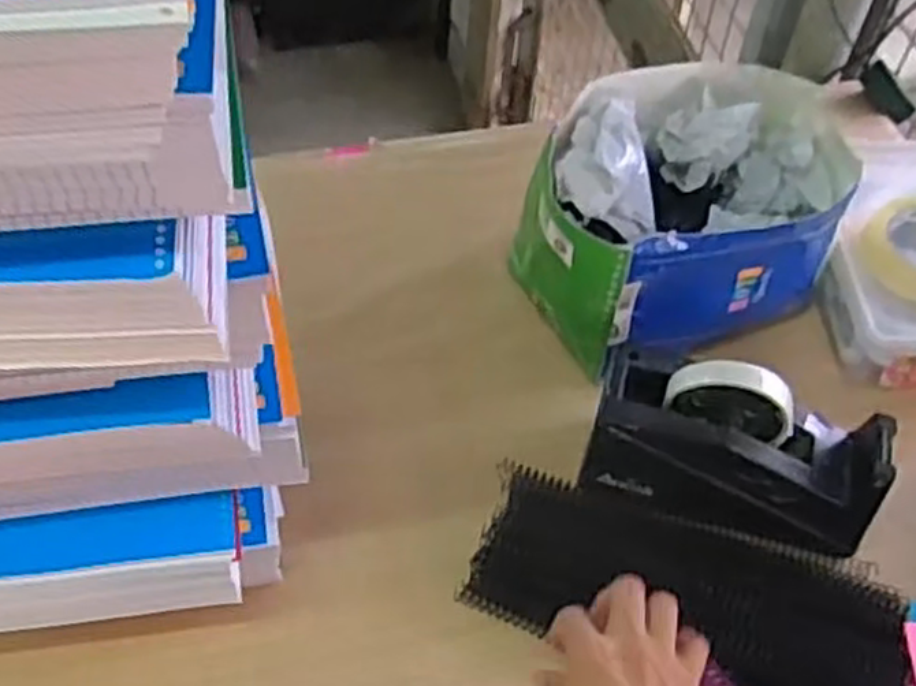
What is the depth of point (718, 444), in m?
0.623
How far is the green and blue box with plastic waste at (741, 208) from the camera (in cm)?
77.2
